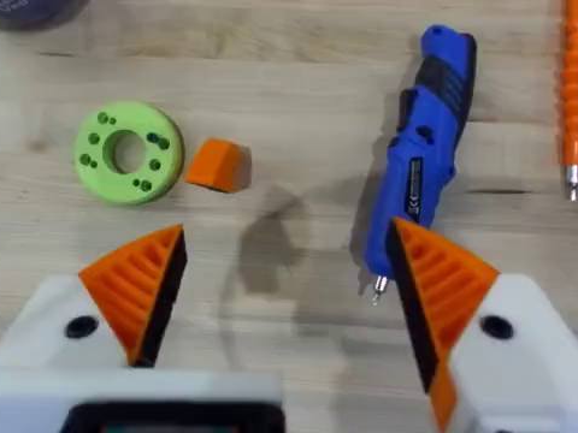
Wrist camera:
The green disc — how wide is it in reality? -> 9.1 cm
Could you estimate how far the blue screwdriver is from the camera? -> 33.9 cm
